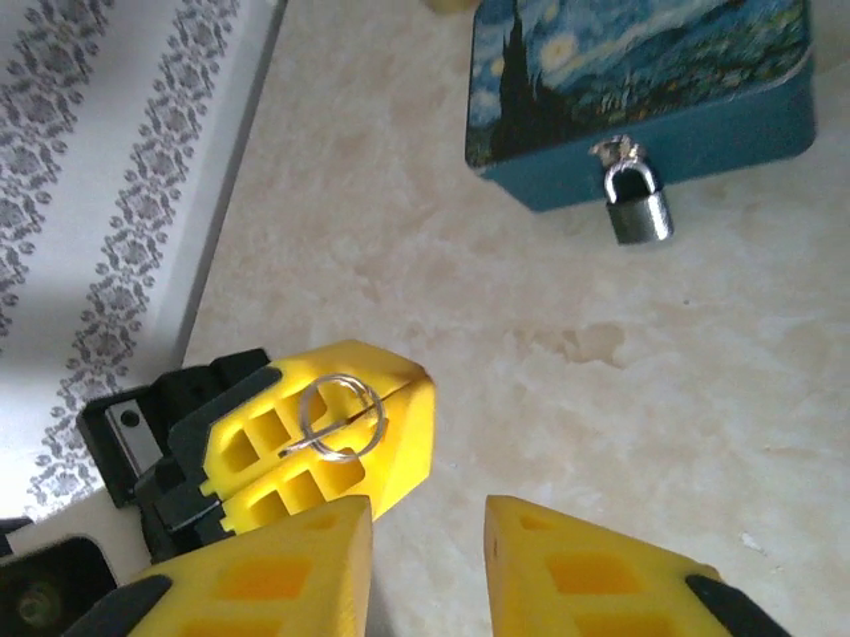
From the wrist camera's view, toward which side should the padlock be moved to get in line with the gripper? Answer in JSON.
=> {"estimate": "left"}
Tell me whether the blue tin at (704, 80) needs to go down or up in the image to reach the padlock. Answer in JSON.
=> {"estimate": "down"}
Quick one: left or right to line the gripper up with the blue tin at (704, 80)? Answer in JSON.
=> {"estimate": "right"}
